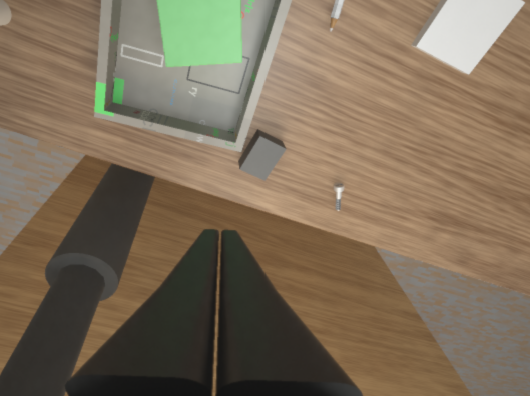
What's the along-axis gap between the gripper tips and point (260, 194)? around 19.4 centimetres
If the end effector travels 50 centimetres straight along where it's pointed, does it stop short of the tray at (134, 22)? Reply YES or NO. NO
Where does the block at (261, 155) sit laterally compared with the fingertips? right by 3.6 centimetres
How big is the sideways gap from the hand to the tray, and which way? left by 7.6 centimetres
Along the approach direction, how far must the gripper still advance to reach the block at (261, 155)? around 17.7 centimetres
